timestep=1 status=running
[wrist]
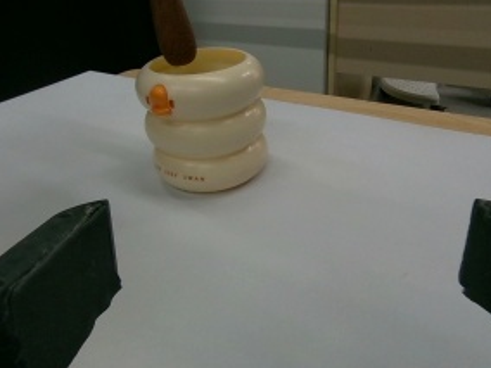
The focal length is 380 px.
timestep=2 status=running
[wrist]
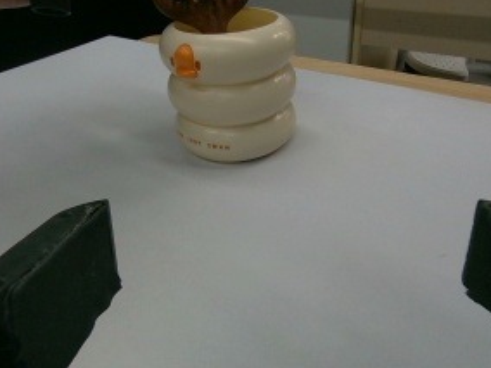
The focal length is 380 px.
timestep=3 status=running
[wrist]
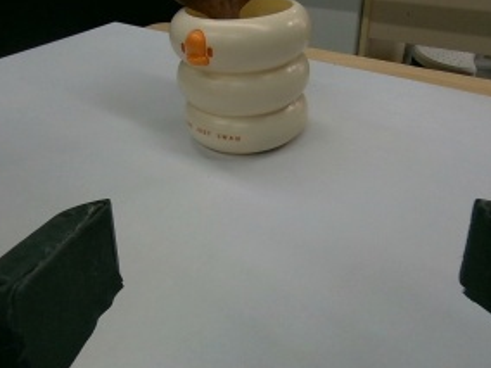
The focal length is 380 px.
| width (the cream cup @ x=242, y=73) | 9.5 cm. |
